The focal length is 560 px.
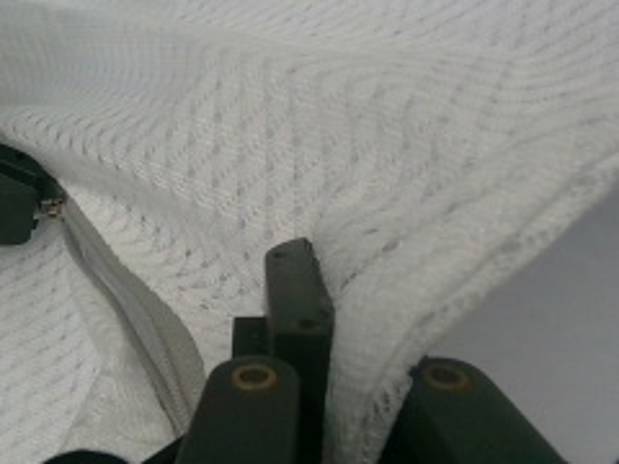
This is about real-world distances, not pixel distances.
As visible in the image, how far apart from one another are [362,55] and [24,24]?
156 mm

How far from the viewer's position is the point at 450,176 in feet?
0.386

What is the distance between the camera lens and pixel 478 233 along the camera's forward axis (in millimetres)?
93

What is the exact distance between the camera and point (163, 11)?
213mm

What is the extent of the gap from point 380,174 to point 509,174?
3.5 centimetres

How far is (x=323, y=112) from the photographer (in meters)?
0.154

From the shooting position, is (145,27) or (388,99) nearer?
(388,99)

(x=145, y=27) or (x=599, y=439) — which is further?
(x=145, y=27)

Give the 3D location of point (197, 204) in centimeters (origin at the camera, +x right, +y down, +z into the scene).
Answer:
(-3.2, -0.8, 15.6)

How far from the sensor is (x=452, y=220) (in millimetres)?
98

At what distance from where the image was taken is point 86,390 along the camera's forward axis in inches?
6.11

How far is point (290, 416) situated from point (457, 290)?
0.115ft

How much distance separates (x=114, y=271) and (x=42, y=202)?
0.122 ft

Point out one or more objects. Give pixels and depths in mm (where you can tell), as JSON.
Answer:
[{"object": "mesh", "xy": [442, 140]}, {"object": "zipper", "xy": [135, 320], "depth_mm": 158}]

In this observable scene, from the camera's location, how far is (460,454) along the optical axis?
0.057 metres

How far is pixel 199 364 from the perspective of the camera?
0.417ft

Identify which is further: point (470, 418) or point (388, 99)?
point (388, 99)

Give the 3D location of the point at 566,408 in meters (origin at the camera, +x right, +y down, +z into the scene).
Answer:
(0.054, 0.037, 0.120)
